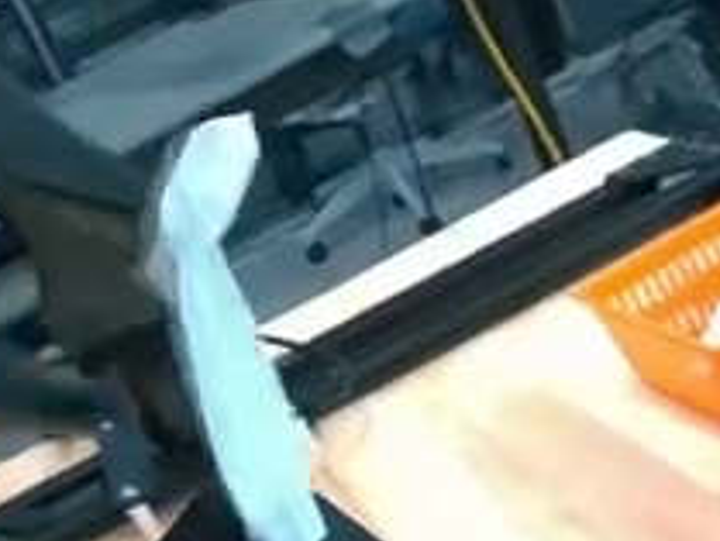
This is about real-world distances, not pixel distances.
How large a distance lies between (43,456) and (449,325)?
31.3cm

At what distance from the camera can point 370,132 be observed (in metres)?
3.671

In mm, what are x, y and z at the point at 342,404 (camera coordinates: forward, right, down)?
(693, -13, 83)

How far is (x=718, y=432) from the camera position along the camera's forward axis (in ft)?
1.752

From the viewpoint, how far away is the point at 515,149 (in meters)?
3.461

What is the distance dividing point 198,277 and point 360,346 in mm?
633

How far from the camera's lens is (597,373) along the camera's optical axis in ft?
2.033

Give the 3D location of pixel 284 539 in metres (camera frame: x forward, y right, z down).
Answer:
(0.086, -0.006, 0.021)

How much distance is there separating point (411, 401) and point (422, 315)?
0.269ft

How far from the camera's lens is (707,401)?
53.8cm

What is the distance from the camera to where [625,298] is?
58.4 cm

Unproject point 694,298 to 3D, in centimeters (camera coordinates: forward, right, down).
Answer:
(59.5, 16.2, 1.5)

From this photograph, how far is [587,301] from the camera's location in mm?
570

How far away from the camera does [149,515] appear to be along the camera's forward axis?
0.652 metres

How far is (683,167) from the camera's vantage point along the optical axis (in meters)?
0.767
